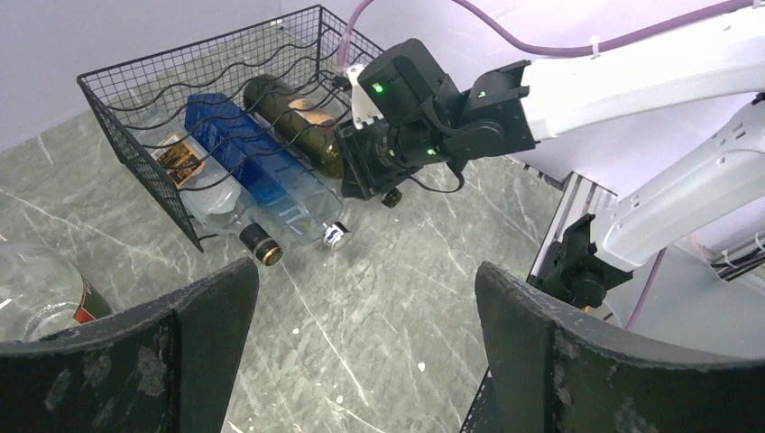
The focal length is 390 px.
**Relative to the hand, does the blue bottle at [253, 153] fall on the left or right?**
Left

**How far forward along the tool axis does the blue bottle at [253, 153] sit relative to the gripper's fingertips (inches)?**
Around 12.2 inches

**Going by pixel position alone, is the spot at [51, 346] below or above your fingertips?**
Below

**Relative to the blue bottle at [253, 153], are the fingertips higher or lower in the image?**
Lower

